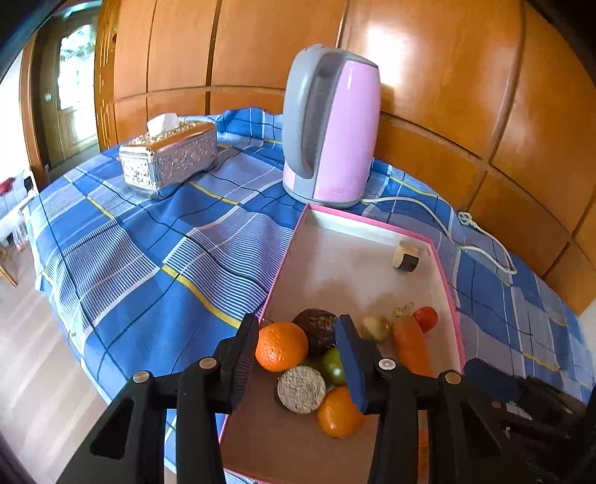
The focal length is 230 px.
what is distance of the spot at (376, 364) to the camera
7.6 cm.
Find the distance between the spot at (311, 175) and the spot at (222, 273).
18.4 cm.
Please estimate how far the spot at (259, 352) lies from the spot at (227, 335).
5.3 cm.
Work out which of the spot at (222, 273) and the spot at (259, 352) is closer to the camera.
The spot at (259, 352).
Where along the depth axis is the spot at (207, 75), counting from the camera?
48.3 cm.
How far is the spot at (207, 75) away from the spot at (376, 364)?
77.6 cm.
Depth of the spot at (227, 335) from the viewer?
18.3 cm.
